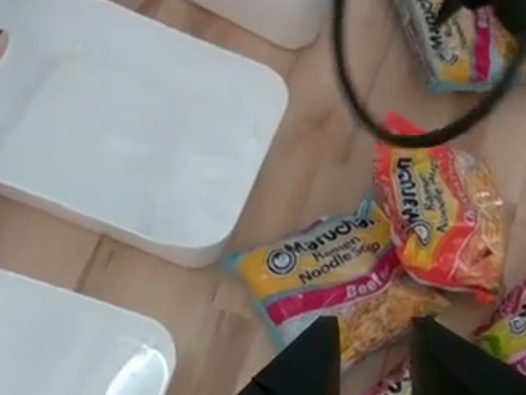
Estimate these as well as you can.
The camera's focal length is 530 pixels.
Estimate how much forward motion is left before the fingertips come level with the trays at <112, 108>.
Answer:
33.1 centimetres.
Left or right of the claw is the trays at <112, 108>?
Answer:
Left.
